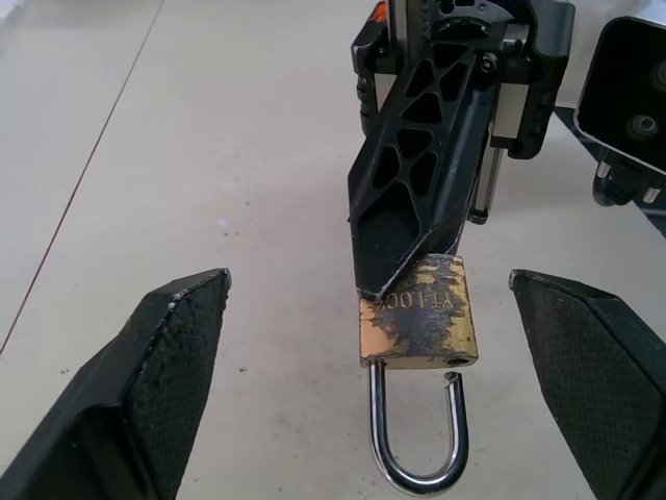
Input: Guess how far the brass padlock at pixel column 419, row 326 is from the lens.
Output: 9.2 cm
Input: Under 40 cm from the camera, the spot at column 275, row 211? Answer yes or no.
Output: yes
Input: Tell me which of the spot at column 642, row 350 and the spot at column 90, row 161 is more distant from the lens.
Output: the spot at column 90, row 161
